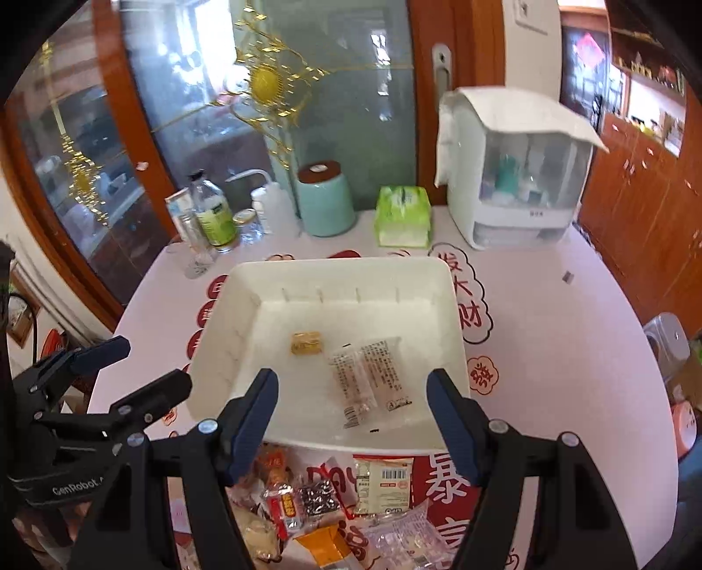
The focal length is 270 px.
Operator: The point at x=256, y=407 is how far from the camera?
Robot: ~4 in
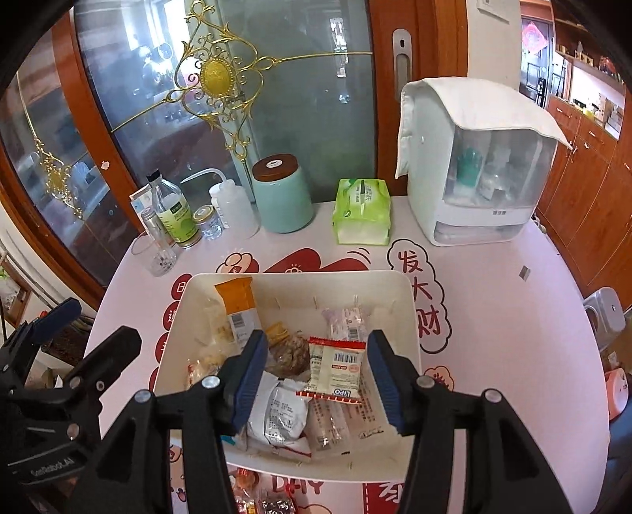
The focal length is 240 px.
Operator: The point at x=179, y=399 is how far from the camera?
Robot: ~3 in
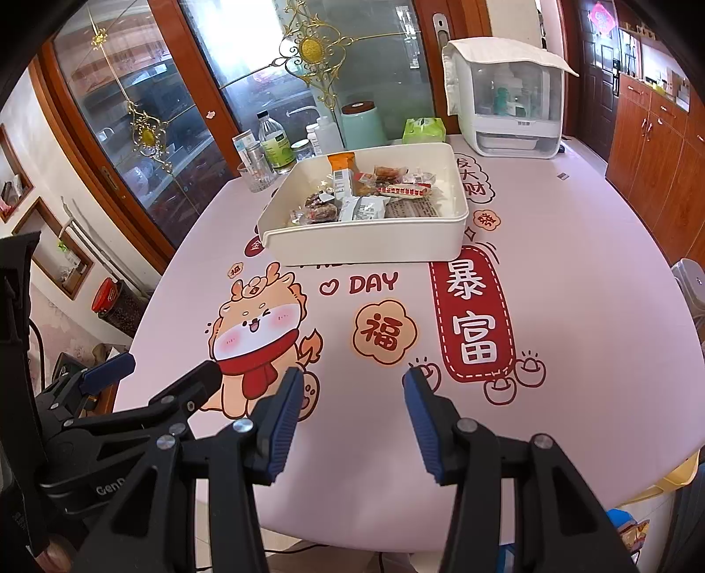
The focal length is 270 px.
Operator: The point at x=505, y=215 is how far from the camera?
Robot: ~16 in
